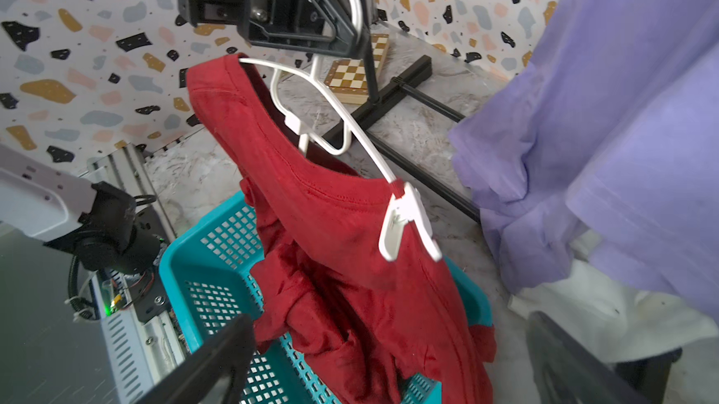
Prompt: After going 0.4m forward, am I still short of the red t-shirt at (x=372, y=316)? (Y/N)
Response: N.

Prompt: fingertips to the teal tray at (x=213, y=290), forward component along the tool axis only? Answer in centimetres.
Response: 21.1

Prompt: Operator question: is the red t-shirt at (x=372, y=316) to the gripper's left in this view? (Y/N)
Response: Y.

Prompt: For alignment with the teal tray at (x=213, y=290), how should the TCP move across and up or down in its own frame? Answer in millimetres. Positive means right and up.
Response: -249, -225

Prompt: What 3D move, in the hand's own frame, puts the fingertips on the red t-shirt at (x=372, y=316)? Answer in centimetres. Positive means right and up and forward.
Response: -2.4, -21.5, 16.7

